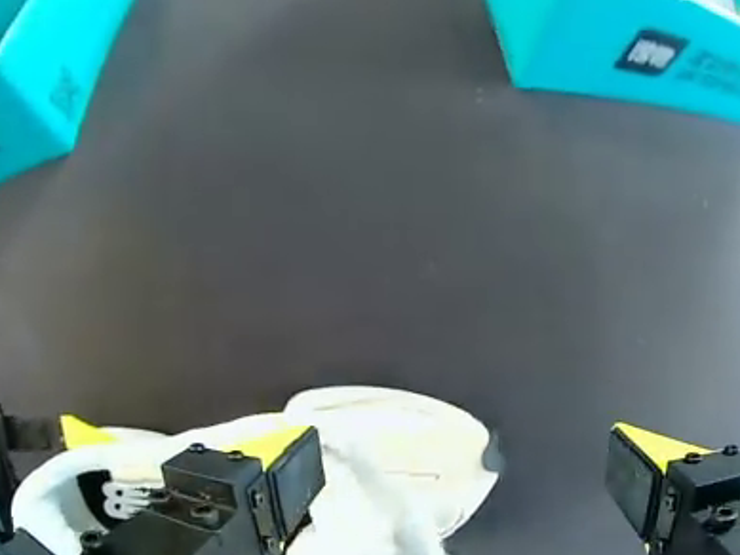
What depth would a depth sensor at the camera report for point (x=417, y=122)?
[a] 15.1 cm
[b] 55.0 cm
[c] 104.7 cm
[d] 28.8 cm
-> d
How far from the camera would you say point (x=337, y=306) is?
[a] 44.0 cm
[b] 25.9 cm
-> b
how far is point (x=417, y=122) from point (x=337, y=306) in real life
[a] 21.4 cm
[b] 15.0 cm
-> b
Between point (x=156, y=268) and point (x=360, y=238), what's the distance?
[a] 59.8 cm
[b] 38.0 cm
[c] 15.4 cm
[d] 24.2 cm
-> c
how far between point (x=506, y=548) and point (x=307, y=350)
[a] 19.2 cm
[b] 4.5 cm
[c] 2.2 cm
[d] 9.3 cm
-> a
Camera distance of point (x=506, y=548)?
[a] 5.0 cm
[b] 21.8 cm
[c] 10.4 cm
-> b
Checking: how far is point (x=307, y=350) from my camera right now?
[a] 25.3 cm
[b] 55.0 cm
-> a
